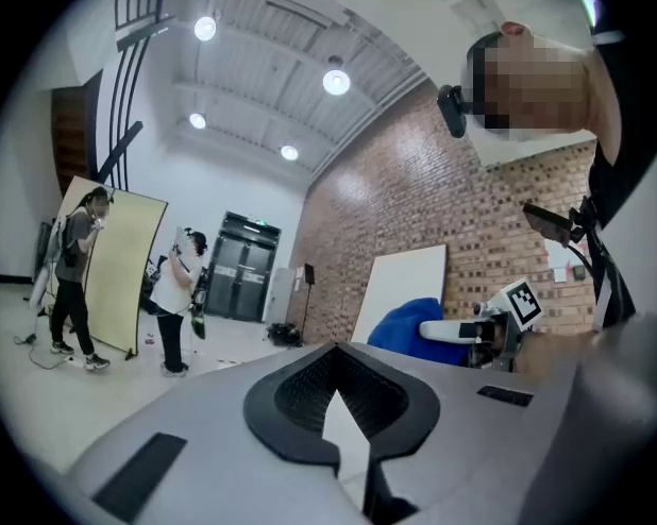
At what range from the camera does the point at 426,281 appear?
1.26 meters

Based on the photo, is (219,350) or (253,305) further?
(253,305)

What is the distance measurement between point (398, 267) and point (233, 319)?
4981 millimetres

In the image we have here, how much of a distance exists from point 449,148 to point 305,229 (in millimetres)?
4162

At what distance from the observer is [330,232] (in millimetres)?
3413

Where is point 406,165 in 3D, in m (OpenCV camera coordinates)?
(1.095, -1.392, 1.947)

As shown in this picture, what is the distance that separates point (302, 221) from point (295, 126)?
306.3cm

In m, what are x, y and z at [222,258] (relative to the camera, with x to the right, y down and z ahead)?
(-3.302, -0.125, 4.551)

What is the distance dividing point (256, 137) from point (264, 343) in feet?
21.24

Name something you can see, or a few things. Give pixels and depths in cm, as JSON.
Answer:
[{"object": "blue cloth", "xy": [403, 327], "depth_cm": 19.7}]

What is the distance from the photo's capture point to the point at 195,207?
13.246 ft

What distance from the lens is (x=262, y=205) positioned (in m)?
5.22

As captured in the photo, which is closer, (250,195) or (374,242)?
(374,242)

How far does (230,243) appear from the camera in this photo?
185.35 inches

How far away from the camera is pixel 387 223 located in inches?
79.65

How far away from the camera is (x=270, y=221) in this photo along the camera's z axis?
210.44 inches

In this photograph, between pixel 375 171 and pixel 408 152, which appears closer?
pixel 408 152

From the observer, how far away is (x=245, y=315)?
184.79 inches
